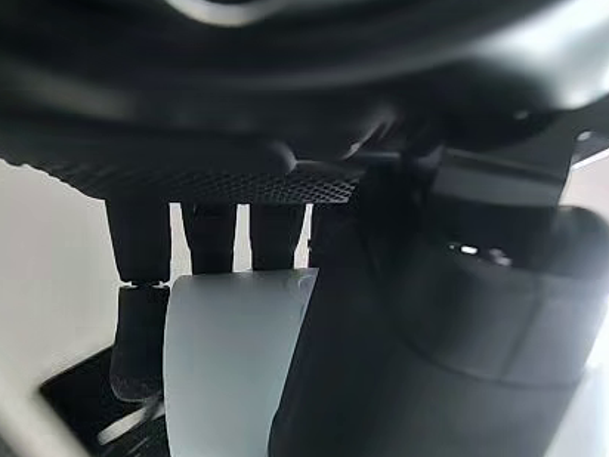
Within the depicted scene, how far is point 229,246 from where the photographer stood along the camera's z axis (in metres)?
0.152

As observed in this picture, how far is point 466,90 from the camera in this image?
0.189ft

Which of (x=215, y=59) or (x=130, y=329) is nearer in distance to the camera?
(x=215, y=59)

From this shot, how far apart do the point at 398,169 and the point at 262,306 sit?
2.97 inches

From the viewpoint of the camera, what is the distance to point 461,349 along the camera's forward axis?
0.064 meters

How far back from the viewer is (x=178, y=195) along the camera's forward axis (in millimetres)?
93

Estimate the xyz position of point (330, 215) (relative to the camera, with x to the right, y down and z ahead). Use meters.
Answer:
(0.008, -0.004, 0.137)

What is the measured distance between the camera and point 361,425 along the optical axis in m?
0.073

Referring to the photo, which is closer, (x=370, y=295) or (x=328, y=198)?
(x=370, y=295)

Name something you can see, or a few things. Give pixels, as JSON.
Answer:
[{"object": "mug", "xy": [228, 389]}]

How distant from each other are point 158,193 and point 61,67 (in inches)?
1.69

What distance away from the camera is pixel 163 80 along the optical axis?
0.052m

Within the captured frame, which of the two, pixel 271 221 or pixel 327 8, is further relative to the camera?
pixel 271 221

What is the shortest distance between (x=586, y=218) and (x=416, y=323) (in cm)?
2.7

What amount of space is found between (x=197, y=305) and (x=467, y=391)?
87 mm

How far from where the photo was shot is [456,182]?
0.204 ft

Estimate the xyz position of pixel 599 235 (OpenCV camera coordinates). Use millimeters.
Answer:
(40, 1, 65)

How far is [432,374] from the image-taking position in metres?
0.067
